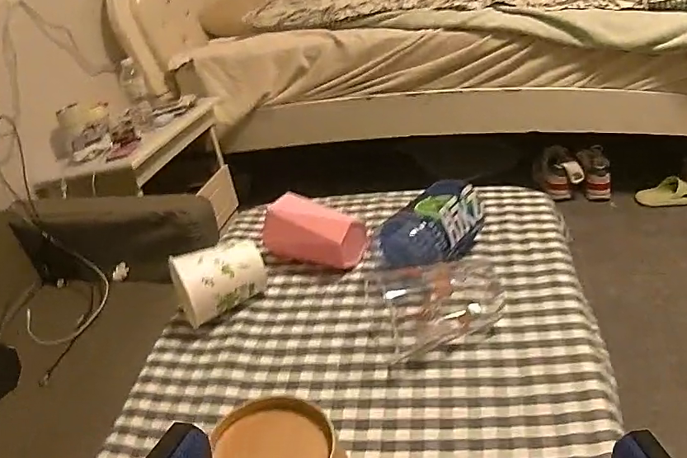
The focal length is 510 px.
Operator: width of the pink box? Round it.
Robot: Around 6 cm
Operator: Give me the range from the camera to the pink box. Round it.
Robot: Around 49 cm
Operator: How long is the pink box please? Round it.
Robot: Around 11 cm
